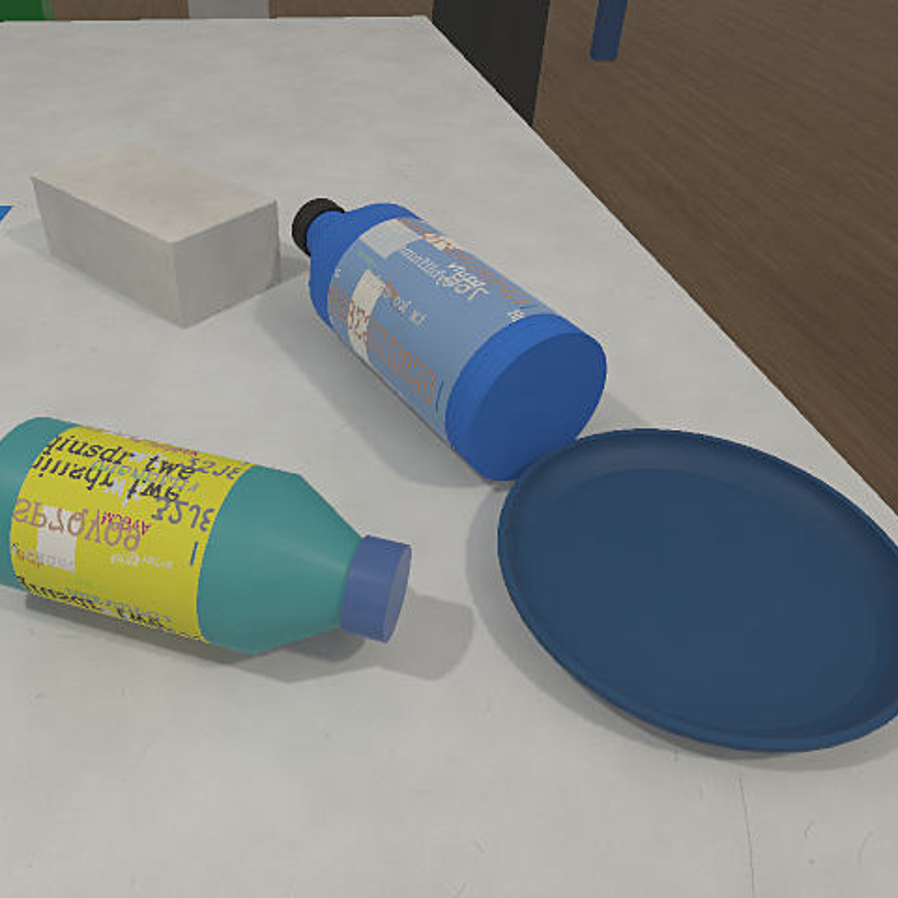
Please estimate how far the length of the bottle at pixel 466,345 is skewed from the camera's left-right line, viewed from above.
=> 55 degrees
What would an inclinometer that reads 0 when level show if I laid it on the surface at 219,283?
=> 90 degrees
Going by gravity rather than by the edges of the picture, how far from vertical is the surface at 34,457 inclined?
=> 78 degrees
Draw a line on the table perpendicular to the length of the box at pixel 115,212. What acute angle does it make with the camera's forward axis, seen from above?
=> 37 degrees
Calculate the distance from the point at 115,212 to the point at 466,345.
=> 20.7 centimeters
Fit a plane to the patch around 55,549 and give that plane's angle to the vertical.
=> 26 degrees
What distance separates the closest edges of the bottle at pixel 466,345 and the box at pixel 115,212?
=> 1.1 centimeters
